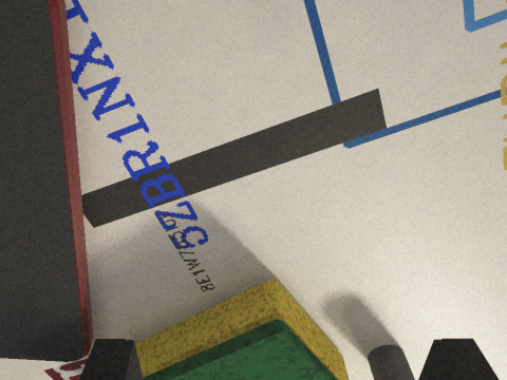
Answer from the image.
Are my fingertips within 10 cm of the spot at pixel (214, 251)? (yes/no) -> Yes
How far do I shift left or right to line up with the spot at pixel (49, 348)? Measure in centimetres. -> 8.8 cm left
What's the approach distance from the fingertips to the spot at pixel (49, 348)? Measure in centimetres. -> About 4.3 cm
